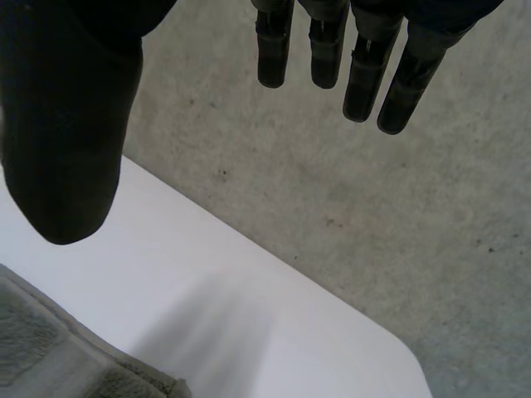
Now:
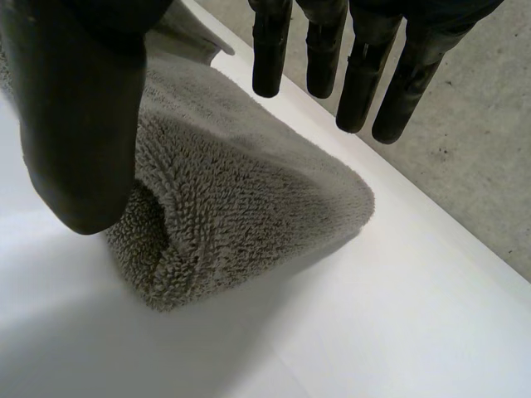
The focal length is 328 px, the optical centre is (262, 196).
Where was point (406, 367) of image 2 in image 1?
out of view
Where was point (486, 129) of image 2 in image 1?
[253, 147]
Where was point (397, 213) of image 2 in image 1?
[148, 260]
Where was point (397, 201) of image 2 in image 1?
[158, 242]
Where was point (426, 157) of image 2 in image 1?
[209, 180]
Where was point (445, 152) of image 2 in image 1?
[224, 172]
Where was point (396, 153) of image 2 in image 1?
[182, 180]
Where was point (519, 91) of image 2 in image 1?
[270, 110]
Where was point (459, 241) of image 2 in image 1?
[236, 265]
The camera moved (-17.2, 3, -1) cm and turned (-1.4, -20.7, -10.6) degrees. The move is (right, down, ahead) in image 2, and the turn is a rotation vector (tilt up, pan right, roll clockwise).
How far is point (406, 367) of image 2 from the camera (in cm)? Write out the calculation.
Match in image 1: out of view, so can't triangulate
Estimated depth ≈ 19.0 cm
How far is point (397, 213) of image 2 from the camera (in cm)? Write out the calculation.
Match in image 1: (148, 260)
Lens distortion: small
Without the rotation = (148, 260) rotated by (1.4, 20.7, 10.6) degrees = (262, 238)
Disparity in x = 262 − 397 = -135 px
Pixels from centre = 262 − 262 = 0 px
Depth = (focal length × move right − pixels from centre × move ahead) ÷ disparity = (328 × (-17.2) − 0 × (-1)) ÷ (-135) = (-5641.6 − 0) ÷ (-135) = -5641.6 ÷ (-135) = 41.8 cm
